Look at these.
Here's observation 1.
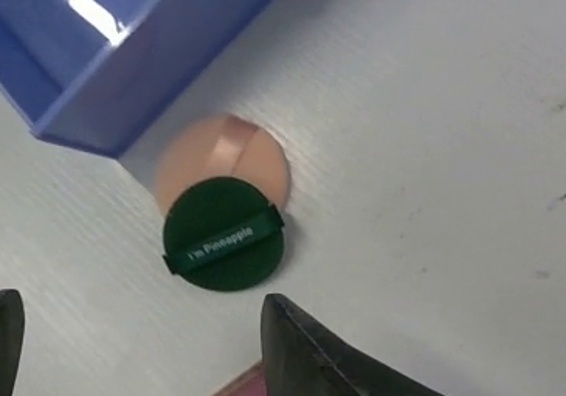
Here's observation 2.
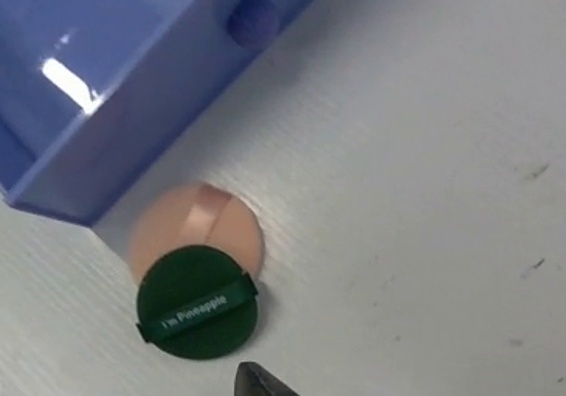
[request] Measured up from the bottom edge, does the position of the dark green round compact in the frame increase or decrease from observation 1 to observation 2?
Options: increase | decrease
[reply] decrease
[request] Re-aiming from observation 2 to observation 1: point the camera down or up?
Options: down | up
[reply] down
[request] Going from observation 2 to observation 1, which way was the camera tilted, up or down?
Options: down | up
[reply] down
